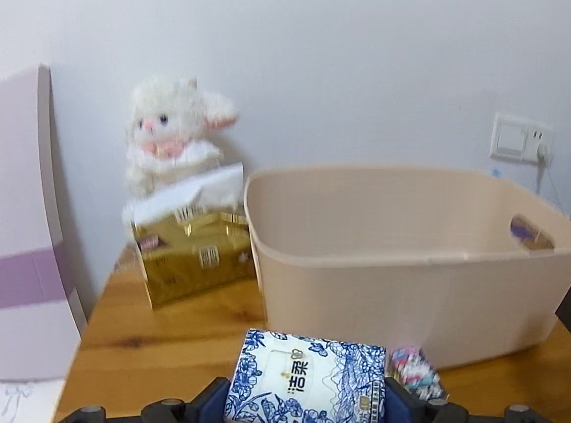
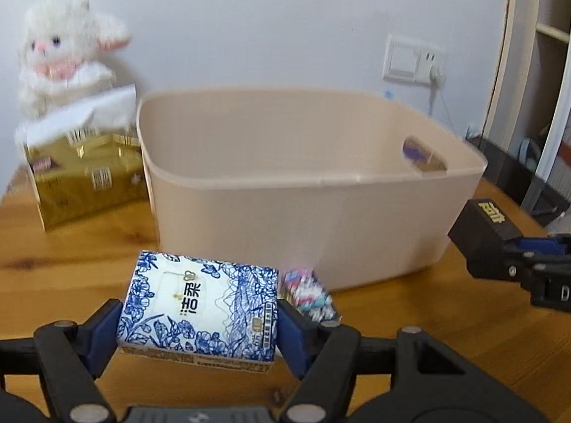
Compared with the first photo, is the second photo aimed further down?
yes

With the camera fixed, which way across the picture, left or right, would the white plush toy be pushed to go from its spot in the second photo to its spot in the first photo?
right

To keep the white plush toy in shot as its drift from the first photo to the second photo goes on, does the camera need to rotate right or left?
left

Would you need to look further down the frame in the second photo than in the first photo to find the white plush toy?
no

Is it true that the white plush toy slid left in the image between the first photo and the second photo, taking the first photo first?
yes

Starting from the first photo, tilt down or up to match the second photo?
down

